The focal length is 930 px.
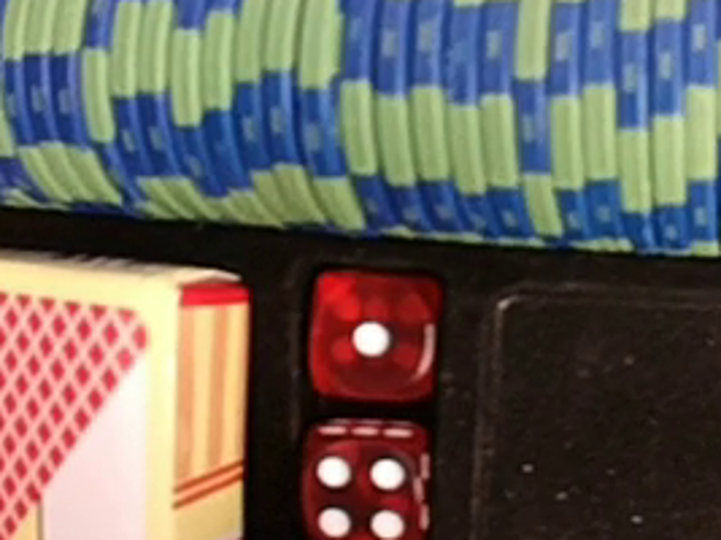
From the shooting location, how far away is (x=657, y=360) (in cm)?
12.8

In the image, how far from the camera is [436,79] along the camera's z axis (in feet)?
0.302

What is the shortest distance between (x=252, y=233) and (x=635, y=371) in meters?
0.057

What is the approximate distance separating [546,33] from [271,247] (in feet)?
0.148

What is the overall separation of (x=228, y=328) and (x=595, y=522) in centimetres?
6.0

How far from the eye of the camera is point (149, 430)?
0.341 ft

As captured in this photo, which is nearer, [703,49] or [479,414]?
[703,49]

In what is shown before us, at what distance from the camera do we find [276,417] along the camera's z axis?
0.122m

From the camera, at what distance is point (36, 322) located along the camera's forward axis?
10.8 centimetres

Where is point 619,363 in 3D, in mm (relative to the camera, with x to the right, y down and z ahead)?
(37, 14, 129)

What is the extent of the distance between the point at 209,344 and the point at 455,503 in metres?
0.039

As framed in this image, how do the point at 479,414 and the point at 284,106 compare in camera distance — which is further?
the point at 479,414

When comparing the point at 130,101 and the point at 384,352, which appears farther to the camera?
the point at 384,352

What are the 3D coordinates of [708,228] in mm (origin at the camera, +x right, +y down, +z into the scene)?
(39, -4, 98)

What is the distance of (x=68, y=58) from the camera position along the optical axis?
3.80 inches

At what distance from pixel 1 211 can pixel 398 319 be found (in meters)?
0.056

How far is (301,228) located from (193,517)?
0.037 m

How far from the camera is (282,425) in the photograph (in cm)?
12.3

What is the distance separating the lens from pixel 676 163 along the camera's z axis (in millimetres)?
92

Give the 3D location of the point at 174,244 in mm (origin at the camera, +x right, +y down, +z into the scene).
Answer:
(-24, -3, 118)

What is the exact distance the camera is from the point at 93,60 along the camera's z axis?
0.097 meters
